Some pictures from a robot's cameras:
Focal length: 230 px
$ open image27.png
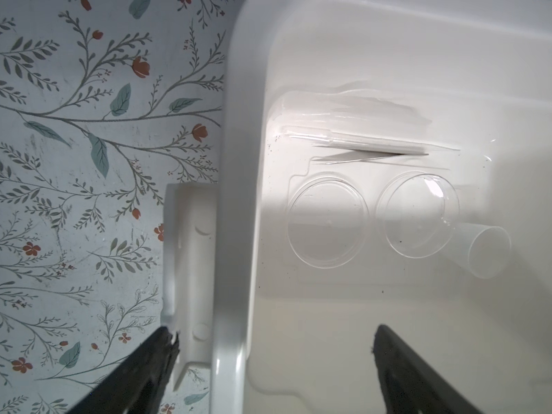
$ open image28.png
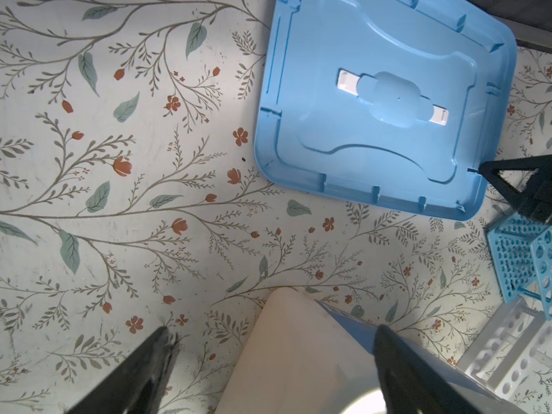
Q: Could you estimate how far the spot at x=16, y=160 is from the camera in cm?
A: 19.6 cm
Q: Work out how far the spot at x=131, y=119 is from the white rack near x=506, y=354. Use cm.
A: 57.6 cm
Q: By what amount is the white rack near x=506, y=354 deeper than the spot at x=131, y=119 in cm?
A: 13.7 cm
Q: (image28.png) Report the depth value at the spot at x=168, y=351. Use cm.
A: 9.6 cm
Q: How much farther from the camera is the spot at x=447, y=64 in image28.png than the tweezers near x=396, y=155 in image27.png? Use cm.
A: 6.5 cm
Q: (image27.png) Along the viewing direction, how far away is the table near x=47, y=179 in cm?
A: 22.3 cm
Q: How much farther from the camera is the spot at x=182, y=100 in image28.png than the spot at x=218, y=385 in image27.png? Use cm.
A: 13.4 cm
